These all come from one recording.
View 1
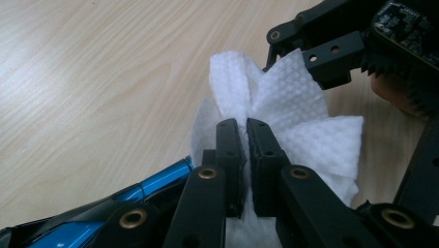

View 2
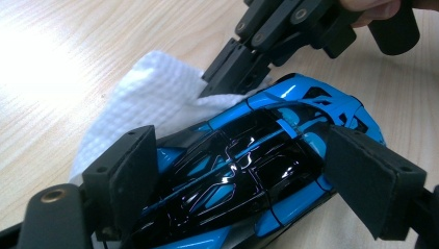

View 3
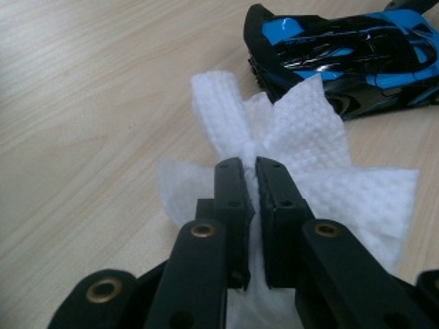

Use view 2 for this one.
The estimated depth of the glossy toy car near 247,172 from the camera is 94 millimeters.
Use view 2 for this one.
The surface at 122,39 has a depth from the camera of 198 millimeters.
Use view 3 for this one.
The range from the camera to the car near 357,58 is 155 millimeters.
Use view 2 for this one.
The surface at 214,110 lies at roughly 123 millimeters from the camera.
